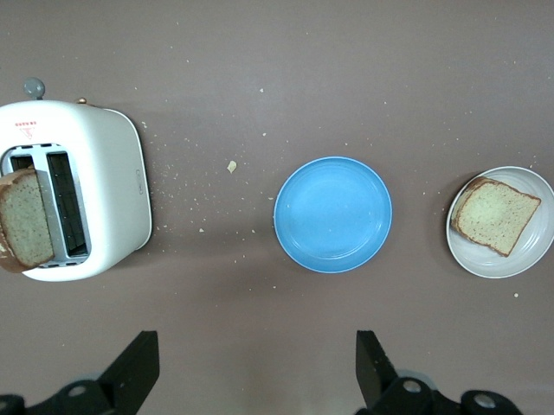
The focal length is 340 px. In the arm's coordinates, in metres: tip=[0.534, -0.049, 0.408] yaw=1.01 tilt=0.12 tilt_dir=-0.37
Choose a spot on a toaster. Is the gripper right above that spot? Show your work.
Toaster: at (81, 147)
Going straight down, the gripper lands at: (267, 196)
Offset right in the picture: about -0.216 m
Offset up in the picture: about 0.091 m
Picture right, in the arm's axes = (cos(yaw), sin(yaw)) = (cos(1.01), sin(1.01)) = (0.532, 0.847)
Picture up, in the arm's axes = (-sin(yaw), cos(yaw)) = (-0.847, 0.532)
Move = offset right * picture right + offset up * picture up = -0.216 * (0.532, 0.847) + 0.091 * (-0.847, 0.532) = (-0.192, -0.135) m
Target = tip + move = (0.534, -0.049) + (-0.192, -0.135) = (0.342, -0.184) m
Length of the move = sqrt((-0.192)^2 + (-0.135)^2) = 0.235 m
Lined up (within 0.02 m)? 0.235 >= 0.02, so no
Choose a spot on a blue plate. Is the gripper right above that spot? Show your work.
Blue plate: at (333, 207)
Going straight down, the gripper lands at: (267, 196)
Offset right in the picture: about 0.114 m
Offset up in the picture: about -0.019 m
Picture right, in the arm's axes = (cos(yaw), sin(yaw)) = (cos(1.01), sin(1.01)) = (0.532, 0.847)
Picture up, in the arm's axes = (-sin(yaw), cos(yaw)) = (-0.847, 0.532)
Move = offset right * picture right + offset up * picture up = 0.114 * (0.532, 0.847) + (-0.019) * (-0.847, 0.532) = (0.077, 0.086) m
Target = tip + move = (0.534, -0.049) + (0.077, 0.086) = (0.611, 0.037) m
Length of the move = sqrt(0.077^2 + 0.086^2) = 0.115 m
Lined up (within 0.02 m)? 0.115 >= 0.02, so no
